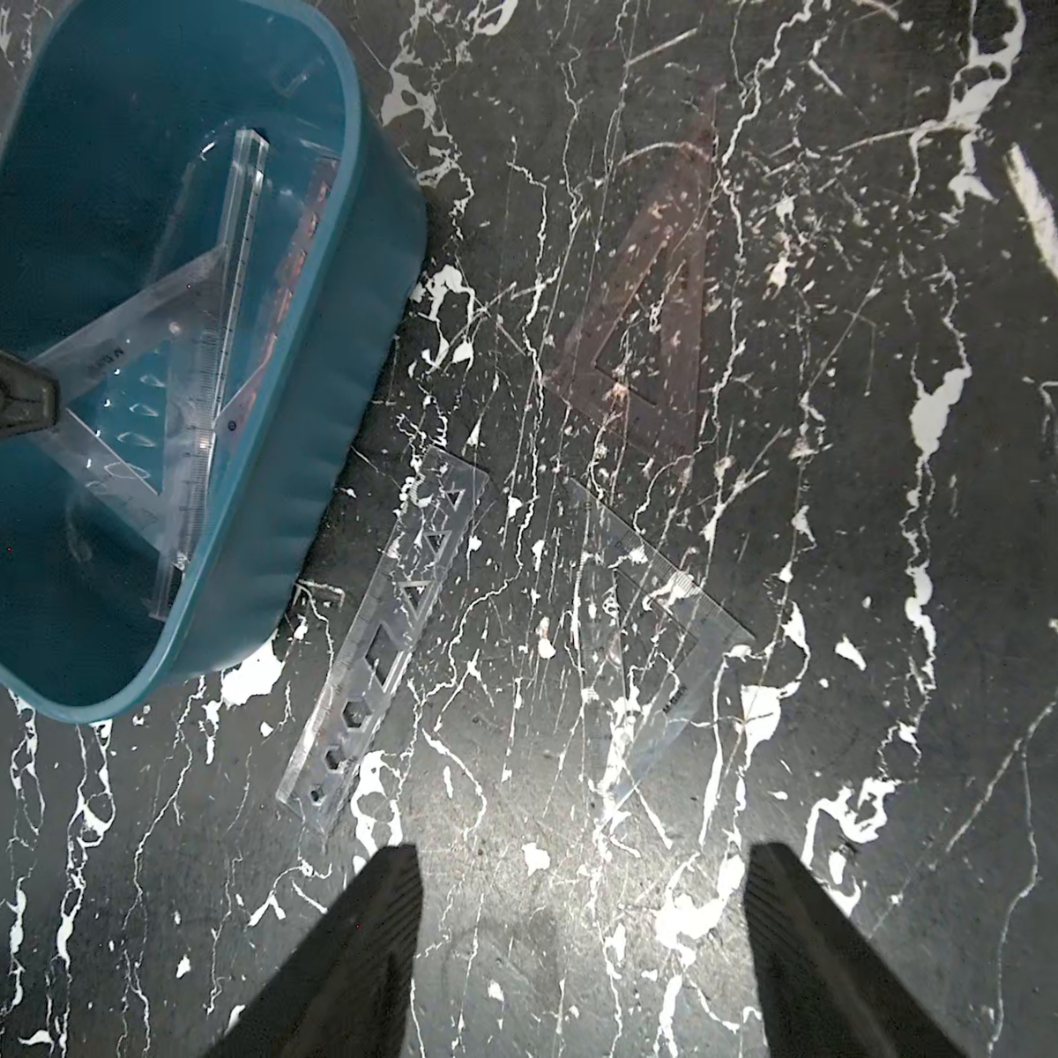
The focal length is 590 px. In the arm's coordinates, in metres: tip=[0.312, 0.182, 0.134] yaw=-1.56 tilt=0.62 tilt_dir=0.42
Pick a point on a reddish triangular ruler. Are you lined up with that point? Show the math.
Reddish triangular ruler: pixel (671, 226)
Spot straight below the gripper: (695, 722)
Gap right in the picture ≈ -0.006 m
Gap up in the picture ≈ 0.173 m
Picture right, in the arm's axes = (cos(yaw), sin(yaw)) = (cos(-1.56), sin(-1.56)) = (0.011, -1.000)
Picture up, in the arm's axes = (-sin(yaw), cos(yaw)) = (1.000, 0.011)
Move = gap right × picture right + gap up × picture up = -0.006 × (0.011, -1.000) + 0.173 × (1.000, 0.011) = (0.173, 0.008) m
Goal = tip + move = (0.312, 0.182) + (0.173, 0.008) = (0.485, 0.190) m
Length of the move = √(0.173² + 0.008²) = 0.173 m
Lined up (within 0.02 m)? 0.173 ≥ 0.02, so no
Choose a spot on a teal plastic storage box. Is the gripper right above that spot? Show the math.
Teal plastic storage box: pixel (24, 570)
Spot straight below the gripper: (695, 722)
Gap right in the picture ≈ -0.293 m
Gap up in the picture ≈ 0.051 m
Picture right, in the arm's axes = (cos(yaw), sin(yaw)) = (cos(-1.56), sin(-1.56)) = (0.011, -1.000)
Picture up, in the arm's axes = (-sin(yaw), cos(yaw)) = (1.000, 0.011)
Move = gap right × picture right + gap up × picture up = -0.293 × (0.011, -1.000) + 0.051 × (1.000, 0.011) = (0.048, 0.294) m
Goal = tip + move = (0.312, 0.182) + (0.048, 0.294) = (0.360, 0.476) m
Length of the move = √(0.048² + 0.294²) = 0.298 m
Lined up (within 0.02 m)? 0.298 ≥ 0.02, so no
